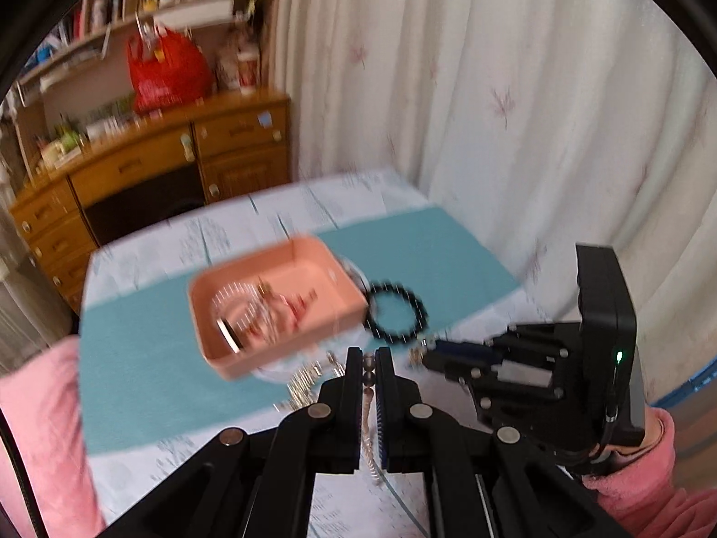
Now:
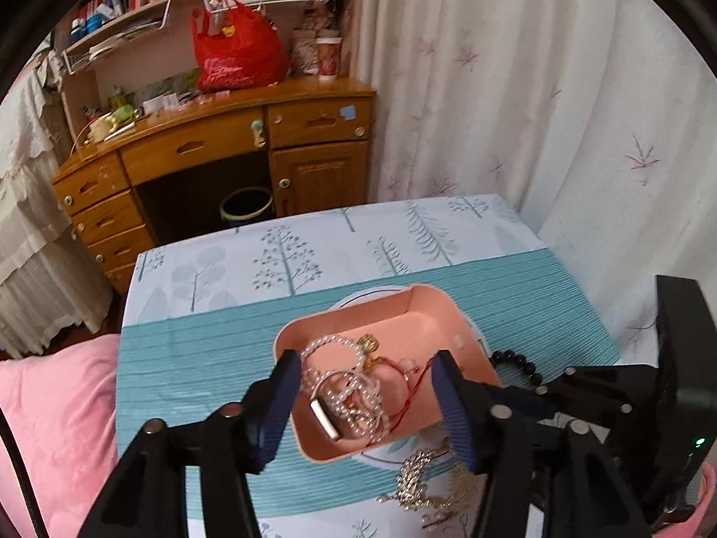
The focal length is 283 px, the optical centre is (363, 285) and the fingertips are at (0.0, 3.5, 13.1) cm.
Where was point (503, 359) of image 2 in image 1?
[380, 288]
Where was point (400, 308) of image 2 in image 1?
[287, 257]
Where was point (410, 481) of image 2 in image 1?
[300, 387]
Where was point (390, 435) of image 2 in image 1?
[281, 348]
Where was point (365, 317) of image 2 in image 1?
[258, 266]
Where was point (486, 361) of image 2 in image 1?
[354, 289]
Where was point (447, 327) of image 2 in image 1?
[325, 267]
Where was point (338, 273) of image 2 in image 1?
[243, 244]
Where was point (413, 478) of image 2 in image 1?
[303, 384]
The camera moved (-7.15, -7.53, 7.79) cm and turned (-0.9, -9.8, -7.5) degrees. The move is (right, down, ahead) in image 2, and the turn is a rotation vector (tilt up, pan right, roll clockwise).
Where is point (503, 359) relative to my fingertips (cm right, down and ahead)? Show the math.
Same point in image 1: (380, 288)
Lens distortion: too large to triangulate
Estimated depth ≈ 27.6 cm
Right of the camera ≈ 15.4 cm
Down from the camera ≈ 8.2 cm
Offset = (right, down, depth) − fingertips = (15.4, 8.2, 27.6) − (0.0, 3.5, 13.1) = (15.4, 4.7, 14.5) cm
Would the fingertips close on that exact spot? no
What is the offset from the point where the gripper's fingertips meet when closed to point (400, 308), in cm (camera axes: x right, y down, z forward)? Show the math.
Same point in image 1: (287, 257)
Lens distortion: small
With the camera's turn undone = (287, 257) rotated by (0.9, 9.8, 7.5) degrees = (341, 247)
Parallax in y = 247 − 308 = -61 px
Pixels from centre = 247 − 285 = -38 px
Depth = (focal length × move down − pixels from centre × move ahead) / parallax = (283 × (-7.53) − (-38) × 7.79) / (-61) = (-2130.99 − (-296.02)) / (-61) = -1834.97 / (-61) = 30.1 cm
Right of the camera = (x − centre x) × depth / focal length = (400 − 363) × 30.1 / 283 = 3.9 cm
Down from the camera = (y − centre y) × depth / focal length = (308 − 285) × 30.1 / 283 = 2.4 cm
Offset = (right, down, depth) − fingertips = (3.9, 2.4, 30.1) − (0.0, 3.5, 13.1) = (3.9, -1.1, 17.0) cm
Would the fingertips close on that exact spot? no
